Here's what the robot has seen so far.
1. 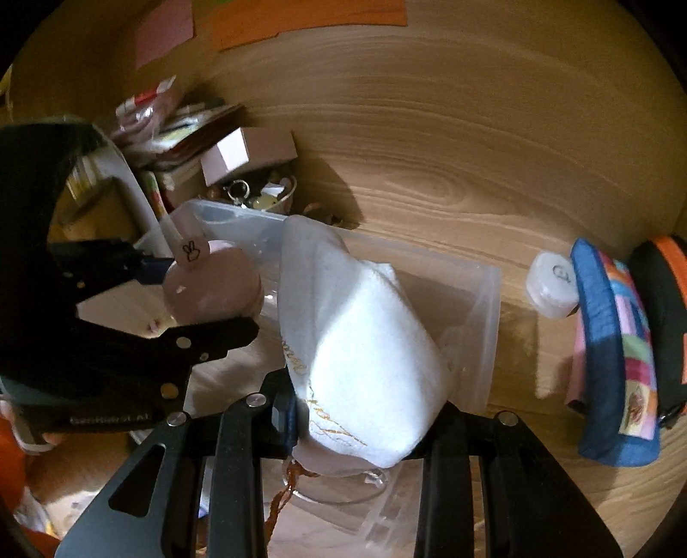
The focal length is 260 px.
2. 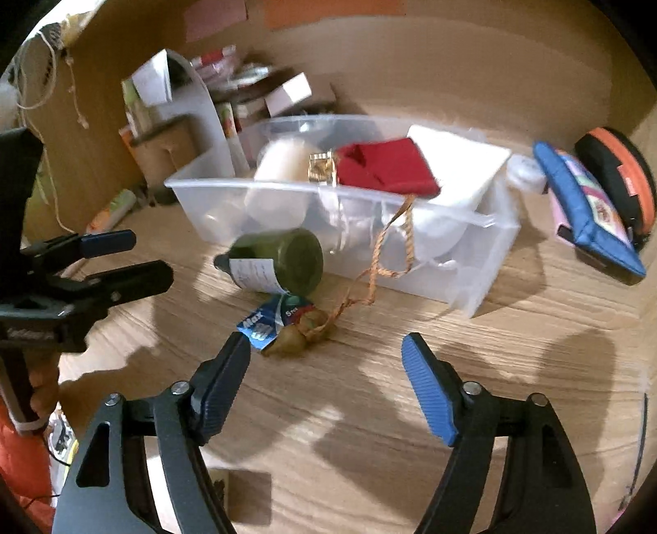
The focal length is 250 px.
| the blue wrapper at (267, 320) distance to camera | 16.0 cm. |
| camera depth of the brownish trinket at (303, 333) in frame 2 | 14.6 cm. |
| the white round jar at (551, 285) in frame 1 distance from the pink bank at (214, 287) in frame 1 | 26.3 cm. |
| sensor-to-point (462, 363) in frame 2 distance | 13.0 cm. |
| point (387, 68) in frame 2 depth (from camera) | 25.6 cm. |
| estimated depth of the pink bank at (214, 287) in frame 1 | 12.5 cm. |
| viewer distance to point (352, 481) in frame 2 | 9.6 cm. |
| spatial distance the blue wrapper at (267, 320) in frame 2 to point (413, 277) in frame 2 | 9.8 cm. |
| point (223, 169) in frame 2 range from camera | 24.2 cm. |
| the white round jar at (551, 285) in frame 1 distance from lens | 18.5 cm. |
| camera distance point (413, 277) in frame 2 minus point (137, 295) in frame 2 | 4.7 cm. |
